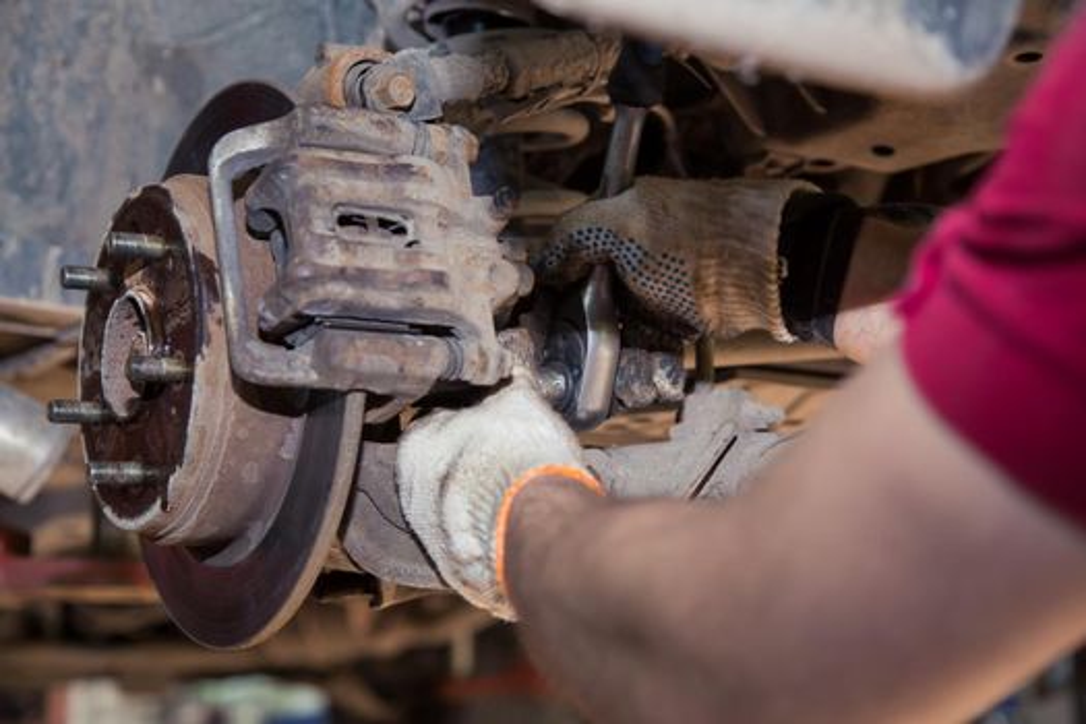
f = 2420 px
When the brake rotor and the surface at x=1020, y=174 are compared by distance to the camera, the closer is the surface at x=1020, y=174.
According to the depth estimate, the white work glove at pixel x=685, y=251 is 1.40 meters from the camera.
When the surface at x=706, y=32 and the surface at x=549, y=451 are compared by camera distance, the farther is the surface at x=549, y=451.
